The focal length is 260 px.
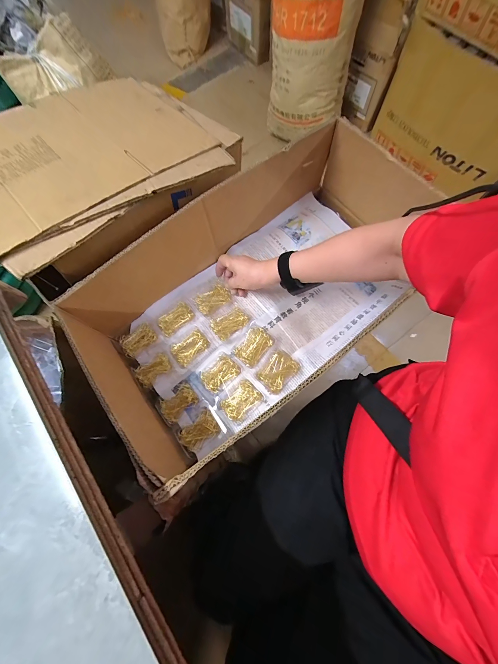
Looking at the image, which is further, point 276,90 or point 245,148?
point 245,148

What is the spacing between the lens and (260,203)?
0.55 meters

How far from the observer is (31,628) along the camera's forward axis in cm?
22.5

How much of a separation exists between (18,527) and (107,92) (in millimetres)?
796

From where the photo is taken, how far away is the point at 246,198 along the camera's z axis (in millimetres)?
514

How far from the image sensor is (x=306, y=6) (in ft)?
3.15

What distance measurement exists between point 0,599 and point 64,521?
7.6cm

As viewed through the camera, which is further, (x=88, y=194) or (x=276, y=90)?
(x=276, y=90)

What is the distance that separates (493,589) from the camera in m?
0.17

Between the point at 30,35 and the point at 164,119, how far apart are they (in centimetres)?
80.7

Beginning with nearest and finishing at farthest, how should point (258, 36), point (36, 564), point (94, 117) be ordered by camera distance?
point (36, 564) < point (94, 117) < point (258, 36)

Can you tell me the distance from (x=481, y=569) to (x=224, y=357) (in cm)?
40.3

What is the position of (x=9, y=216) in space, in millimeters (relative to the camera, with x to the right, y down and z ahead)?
(-388, -188, 422)

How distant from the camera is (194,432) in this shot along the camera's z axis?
1.568 feet

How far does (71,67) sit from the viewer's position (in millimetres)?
829

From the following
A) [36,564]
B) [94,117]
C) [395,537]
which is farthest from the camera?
[94,117]

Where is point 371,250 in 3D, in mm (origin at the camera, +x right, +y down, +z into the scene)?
(164, -108, 347)

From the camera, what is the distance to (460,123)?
99.9 centimetres

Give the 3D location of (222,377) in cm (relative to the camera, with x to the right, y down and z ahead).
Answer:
(-5.0, 8.7, 49.9)

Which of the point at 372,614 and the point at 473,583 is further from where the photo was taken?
the point at 372,614

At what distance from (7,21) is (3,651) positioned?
158.3 centimetres

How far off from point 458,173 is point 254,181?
1192 millimetres

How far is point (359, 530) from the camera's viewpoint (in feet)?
1.02
